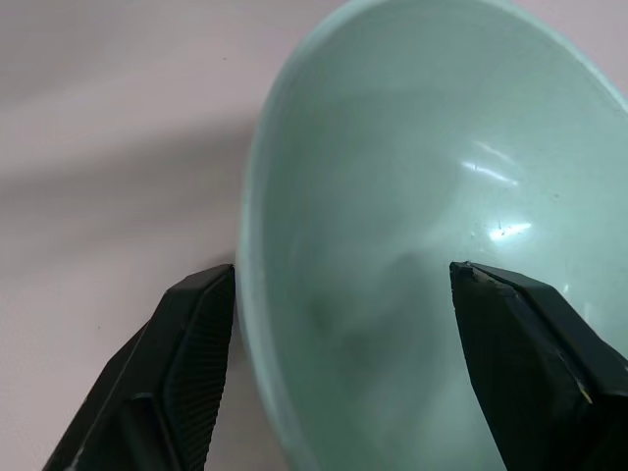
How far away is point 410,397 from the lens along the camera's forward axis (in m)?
0.108

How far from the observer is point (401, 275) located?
12.0 centimetres

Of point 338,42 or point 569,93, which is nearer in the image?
point 338,42

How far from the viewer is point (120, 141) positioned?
0.108 metres

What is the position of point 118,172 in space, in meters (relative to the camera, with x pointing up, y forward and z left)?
(0.017, 0.106, 0.052)

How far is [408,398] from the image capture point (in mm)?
108

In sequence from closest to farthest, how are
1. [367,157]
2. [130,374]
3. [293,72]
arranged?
[130,374] < [293,72] < [367,157]

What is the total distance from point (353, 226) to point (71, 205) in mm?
77

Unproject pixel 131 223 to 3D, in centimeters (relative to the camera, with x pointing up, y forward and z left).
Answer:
(0.3, 10.3, 4.7)

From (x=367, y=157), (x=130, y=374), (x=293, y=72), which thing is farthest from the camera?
(x=367, y=157)

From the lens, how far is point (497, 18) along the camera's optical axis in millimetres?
108

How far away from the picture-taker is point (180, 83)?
0.115 metres

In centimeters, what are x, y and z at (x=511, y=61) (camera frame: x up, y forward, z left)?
(5.3, 11.6, -6.1)

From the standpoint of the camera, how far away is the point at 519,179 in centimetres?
13.5

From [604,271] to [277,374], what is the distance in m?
0.121

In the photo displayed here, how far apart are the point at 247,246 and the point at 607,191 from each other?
0.399ft

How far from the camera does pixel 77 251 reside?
0.322ft

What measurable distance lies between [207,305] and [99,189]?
5.4 cm

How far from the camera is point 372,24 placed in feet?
0.298

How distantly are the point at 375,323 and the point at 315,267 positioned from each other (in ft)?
0.081

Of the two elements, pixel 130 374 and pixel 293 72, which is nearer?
pixel 130 374

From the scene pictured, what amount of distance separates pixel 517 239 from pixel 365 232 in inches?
2.32

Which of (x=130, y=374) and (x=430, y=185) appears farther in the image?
(x=430, y=185)
